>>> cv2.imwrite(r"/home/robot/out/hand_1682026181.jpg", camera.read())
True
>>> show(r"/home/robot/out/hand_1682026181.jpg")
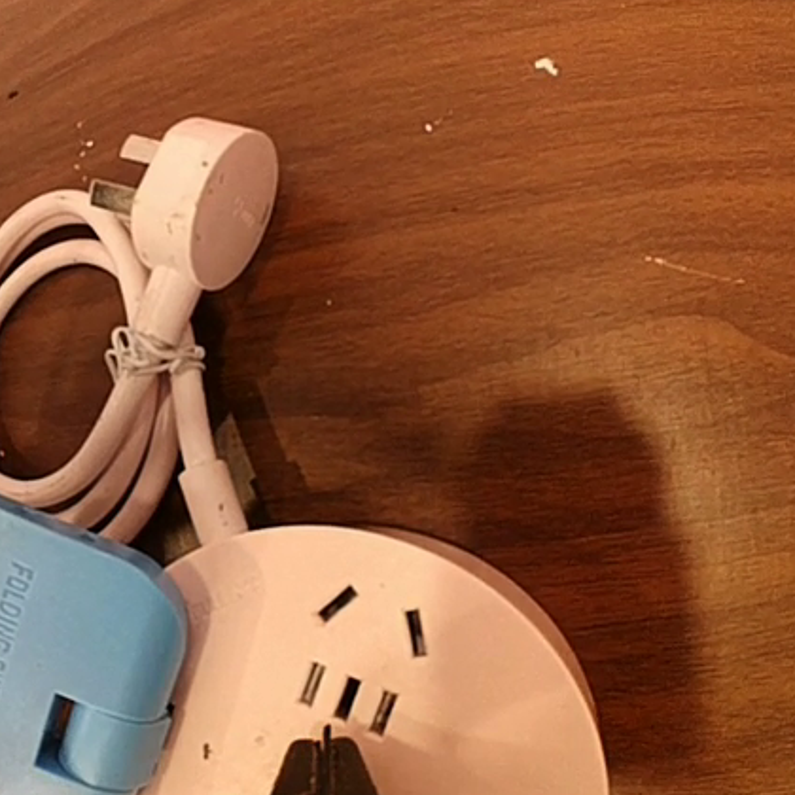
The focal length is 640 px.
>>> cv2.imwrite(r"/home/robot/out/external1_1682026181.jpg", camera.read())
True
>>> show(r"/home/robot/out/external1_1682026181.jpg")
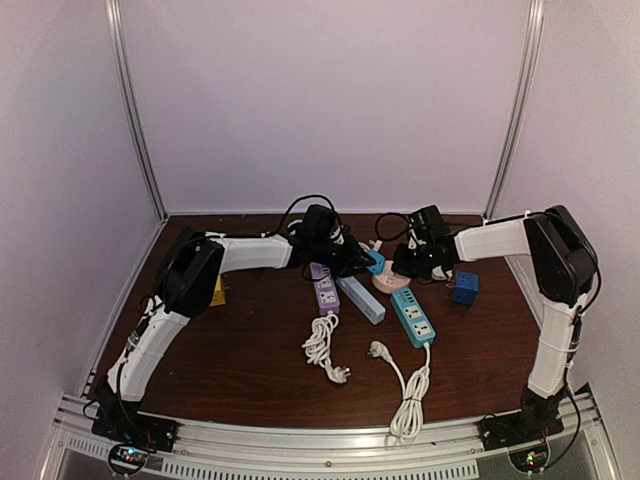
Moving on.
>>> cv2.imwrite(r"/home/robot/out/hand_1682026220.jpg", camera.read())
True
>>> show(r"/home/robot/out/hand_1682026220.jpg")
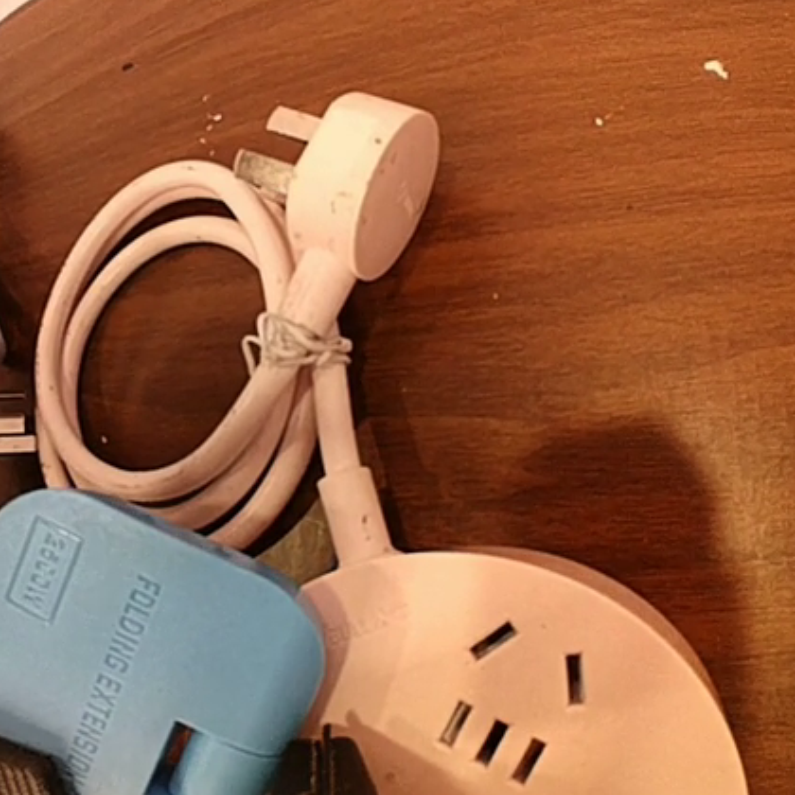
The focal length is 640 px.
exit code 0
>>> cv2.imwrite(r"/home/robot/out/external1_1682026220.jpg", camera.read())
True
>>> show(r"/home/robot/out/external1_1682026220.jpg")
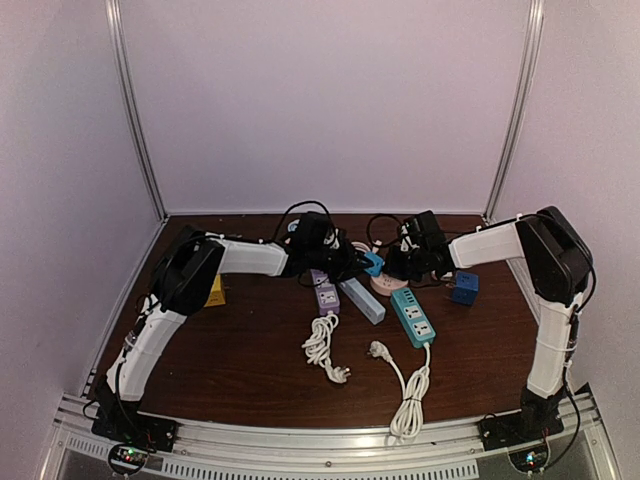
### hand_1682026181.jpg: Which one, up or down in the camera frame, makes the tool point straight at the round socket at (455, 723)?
Up.

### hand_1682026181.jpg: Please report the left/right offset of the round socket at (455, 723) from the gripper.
Right 0.8 inches.

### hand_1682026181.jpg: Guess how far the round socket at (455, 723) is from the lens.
Approx. 3.4 inches.

